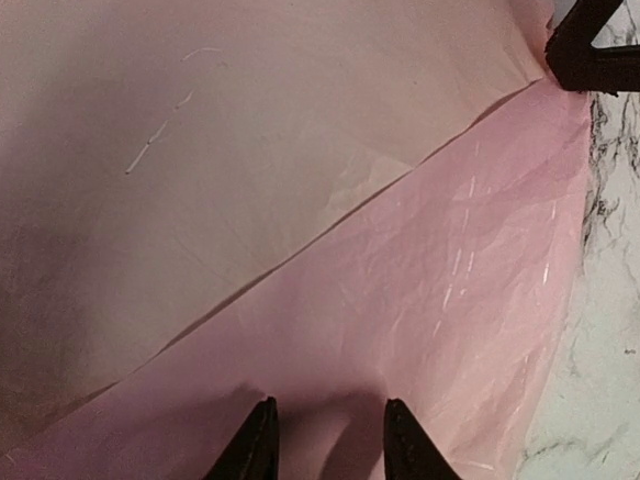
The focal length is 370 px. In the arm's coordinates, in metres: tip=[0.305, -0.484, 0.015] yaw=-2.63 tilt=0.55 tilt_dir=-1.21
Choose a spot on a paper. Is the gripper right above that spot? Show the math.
Paper: at (428, 301)
Going straight down, the gripper lands at: (330, 412)
Error right in the picture: about 0.029 m
Error up in the picture: about 0.032 m
Picture right, in the arm's axes = (cos(yaw), sin(yaw)) = (cos(-2.63), sin(-2.63)) = (-0.872, -0.490)
Picture up, in the arm's axes = (-sin(yaw), cos(yaw)) = (0.490, -0.872)
Move = error right * picture right + error up * picture up = 0.029 * (-0.872, -0.490) + 0.032 * (0.490, -0.872) = (-0.010, -0.042) m
New position = tip + move = (0.305, -0.484) + (-0.010, -0.042) = (0.295, -0.526) m
Length of the move = sqrt((-0.010)^2 + (-0.042)^2) = 0.043 m
Lined up (within 0.02 m)? 0.043 >= 0.02, so no
